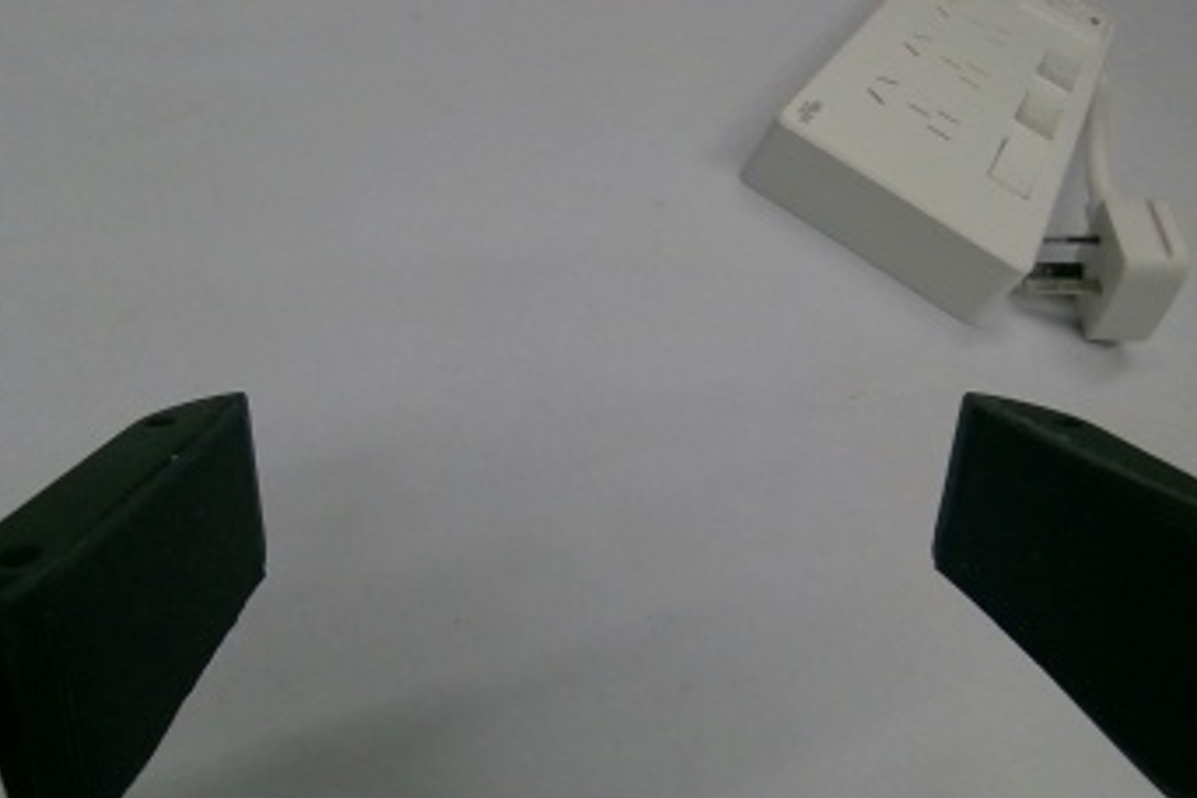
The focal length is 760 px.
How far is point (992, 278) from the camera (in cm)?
21.9
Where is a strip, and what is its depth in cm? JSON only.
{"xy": [936, 131], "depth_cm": 24.3}
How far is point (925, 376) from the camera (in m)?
0.215
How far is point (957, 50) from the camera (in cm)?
28.0
